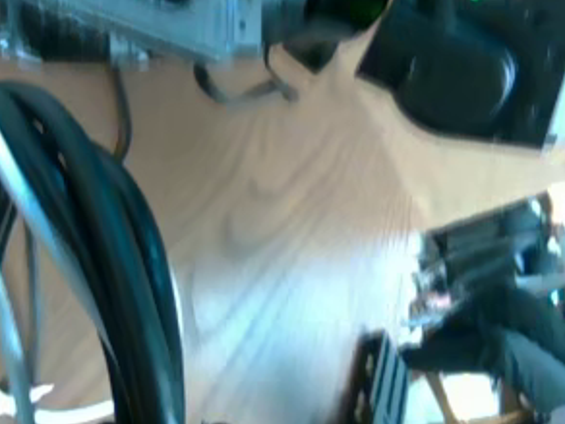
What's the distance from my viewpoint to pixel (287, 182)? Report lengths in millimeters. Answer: 609 millimeters
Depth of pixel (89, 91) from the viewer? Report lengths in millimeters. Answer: 392 millimeters
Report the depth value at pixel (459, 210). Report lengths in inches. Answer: 39.2 inches
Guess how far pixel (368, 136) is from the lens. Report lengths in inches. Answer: 35.5 inches
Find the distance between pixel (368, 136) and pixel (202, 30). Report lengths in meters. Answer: 0.750 meters
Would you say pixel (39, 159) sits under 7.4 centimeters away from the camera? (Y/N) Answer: N
